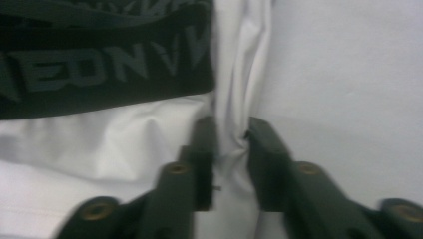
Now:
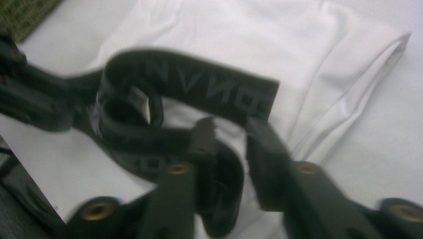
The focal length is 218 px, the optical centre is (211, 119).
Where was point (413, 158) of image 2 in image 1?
[295, 74]
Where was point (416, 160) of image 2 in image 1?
[298, 75]
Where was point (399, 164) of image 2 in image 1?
[283, 83]
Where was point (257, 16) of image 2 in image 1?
out of view
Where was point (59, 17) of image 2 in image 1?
out of view
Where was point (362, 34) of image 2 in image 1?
out of view
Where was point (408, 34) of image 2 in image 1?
out of view
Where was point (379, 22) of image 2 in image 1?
out of view
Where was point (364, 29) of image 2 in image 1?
out of view
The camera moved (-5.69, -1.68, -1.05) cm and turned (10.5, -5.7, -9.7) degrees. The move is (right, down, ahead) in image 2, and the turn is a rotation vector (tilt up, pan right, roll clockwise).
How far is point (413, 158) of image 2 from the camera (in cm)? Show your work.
Same point in image 1: (295, 74)
Lens distortion: small
With the camera's turn undone = (295, 74) rotated by (-10.5, 5.7, 9.7) degrees = (323, 130)
Disparity in x = 323 - 413 = -90 px
Pixels from centre = 323 - 211 = 112 px
Depth = (focal length × move right - pixels from centre × move ahead) / disparity = (218 × (-5.69) - 112 × (-1.05)) / (-90) = (-1240.42 - (-117.6)) / (-90) = -1122.82 / (-90) = 12.5 cm
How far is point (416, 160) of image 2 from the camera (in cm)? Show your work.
Same point in image 1: (298, 75)
Lens distortion: small
With the camera's turn undone = (298, 75) rotated by (-10.5, 5.7, 9.7) degrees = (326, 132)
Disparity in x = 326 - 416 = -90 px
Pixels from centre = 326 - 211 = 115 px
Depth = (focal length × move right - pixels from centre × move ahead) / disparity = (218 × (-5.69) - 115 × (-1.05)) / (-90) = (-1240.42 - (-120.75)) / (-90) = -1119.67 / (-90) = 12.4 cm
